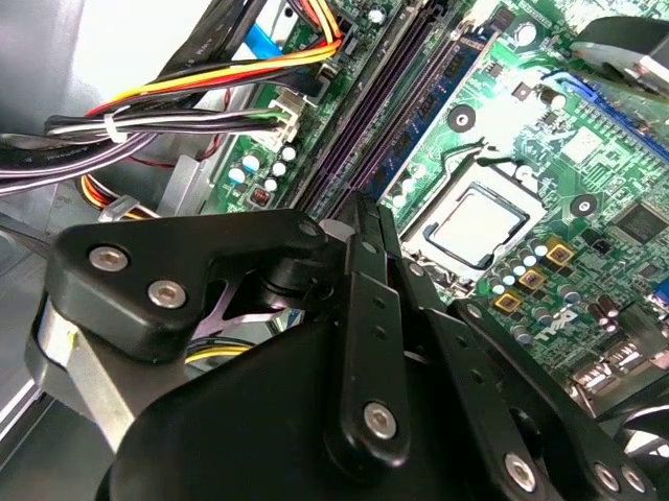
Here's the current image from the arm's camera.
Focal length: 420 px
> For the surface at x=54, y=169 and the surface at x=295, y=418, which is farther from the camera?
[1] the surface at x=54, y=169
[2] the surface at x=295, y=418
1
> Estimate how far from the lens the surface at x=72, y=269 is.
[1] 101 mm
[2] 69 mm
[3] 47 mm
2
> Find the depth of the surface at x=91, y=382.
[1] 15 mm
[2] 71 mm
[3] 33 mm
2
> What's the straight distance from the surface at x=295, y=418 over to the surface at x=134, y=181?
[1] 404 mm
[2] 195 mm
2
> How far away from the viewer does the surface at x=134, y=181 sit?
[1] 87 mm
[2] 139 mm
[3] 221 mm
3
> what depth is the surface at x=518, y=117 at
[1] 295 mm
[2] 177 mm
2
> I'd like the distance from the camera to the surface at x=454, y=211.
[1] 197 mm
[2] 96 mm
1
